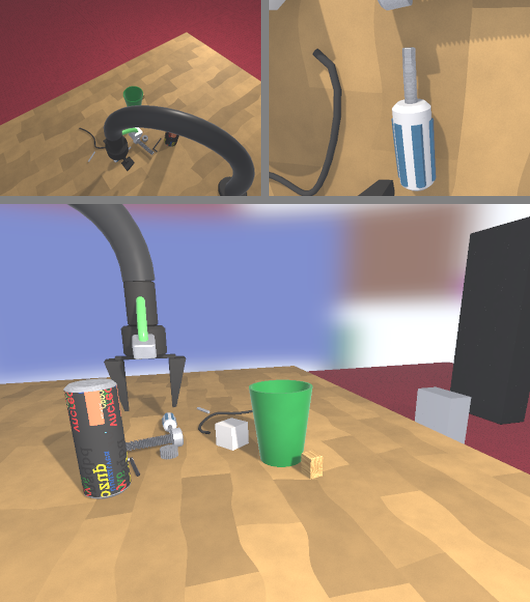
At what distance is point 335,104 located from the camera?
0.161m

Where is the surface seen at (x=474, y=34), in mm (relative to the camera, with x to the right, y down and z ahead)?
(42, -38, 136)

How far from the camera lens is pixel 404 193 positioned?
17.4 centimetres

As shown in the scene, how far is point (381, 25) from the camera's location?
5.77 inches

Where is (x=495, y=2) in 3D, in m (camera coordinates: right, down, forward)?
(0.052, -0.057, 0.128)

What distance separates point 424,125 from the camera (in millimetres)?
135

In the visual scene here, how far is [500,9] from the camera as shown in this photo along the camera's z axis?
128mm

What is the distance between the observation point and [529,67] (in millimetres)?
132

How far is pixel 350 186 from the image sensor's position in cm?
18.3

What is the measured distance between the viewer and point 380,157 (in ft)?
0.558

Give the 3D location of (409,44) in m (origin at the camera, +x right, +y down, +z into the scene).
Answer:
(0.005, -0.032, 0.146)

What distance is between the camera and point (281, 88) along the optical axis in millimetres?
174
